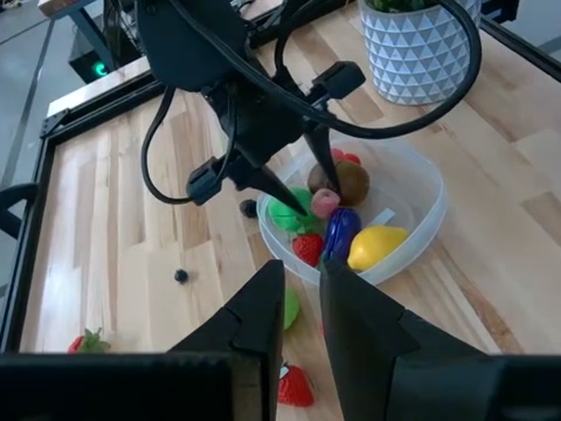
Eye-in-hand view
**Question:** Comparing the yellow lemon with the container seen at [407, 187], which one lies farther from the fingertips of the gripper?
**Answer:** The container

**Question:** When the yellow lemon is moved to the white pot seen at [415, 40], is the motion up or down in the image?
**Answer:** Up

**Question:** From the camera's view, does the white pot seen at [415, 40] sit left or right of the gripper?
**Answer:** Right

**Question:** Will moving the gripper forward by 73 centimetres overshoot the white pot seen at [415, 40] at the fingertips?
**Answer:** Yes

